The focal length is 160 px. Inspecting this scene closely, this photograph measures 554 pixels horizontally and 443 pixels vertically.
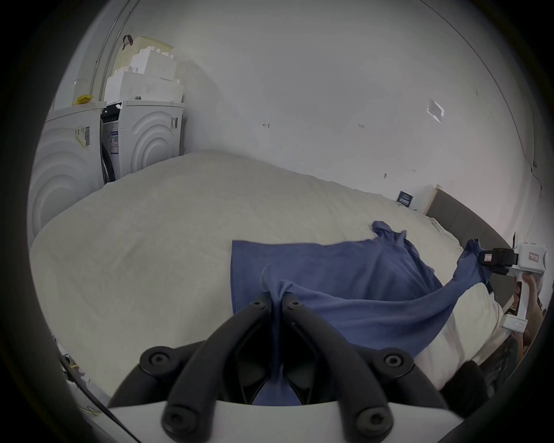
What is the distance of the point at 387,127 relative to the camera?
912 millimetres

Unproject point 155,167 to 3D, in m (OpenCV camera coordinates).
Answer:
(-0.540, -0.241, 0.567)

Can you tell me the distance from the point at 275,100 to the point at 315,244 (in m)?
1.018

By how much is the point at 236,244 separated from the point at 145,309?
0.214m

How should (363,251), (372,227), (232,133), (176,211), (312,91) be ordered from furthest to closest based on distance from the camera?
(232,133)
(312,91)
(372,227)
(363,251)
(176,211)

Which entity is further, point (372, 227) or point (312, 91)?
point (312, 91)

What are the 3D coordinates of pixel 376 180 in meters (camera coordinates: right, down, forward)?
(0.793, -0.331, 1.129)

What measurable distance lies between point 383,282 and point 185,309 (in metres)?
0.399

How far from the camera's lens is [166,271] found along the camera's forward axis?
0.748 ft

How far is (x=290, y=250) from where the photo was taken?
0.353m

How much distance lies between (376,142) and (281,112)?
28.58 inches

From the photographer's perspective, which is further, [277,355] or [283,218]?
[283,218]

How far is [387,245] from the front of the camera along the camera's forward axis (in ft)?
1.490

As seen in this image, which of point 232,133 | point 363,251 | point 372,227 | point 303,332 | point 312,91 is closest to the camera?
point 303,332

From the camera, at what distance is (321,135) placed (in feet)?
3.300

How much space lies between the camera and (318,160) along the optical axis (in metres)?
1.096

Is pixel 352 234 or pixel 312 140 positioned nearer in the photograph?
pixel 352 234

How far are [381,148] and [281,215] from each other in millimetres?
1084

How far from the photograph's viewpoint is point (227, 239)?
336mm

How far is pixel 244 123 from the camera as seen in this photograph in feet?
3.266

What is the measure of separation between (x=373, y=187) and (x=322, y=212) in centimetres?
89.0

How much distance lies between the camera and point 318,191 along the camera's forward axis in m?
0.774

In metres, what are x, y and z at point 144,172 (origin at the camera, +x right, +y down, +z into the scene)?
(-0.546, -0.204, 0.506)
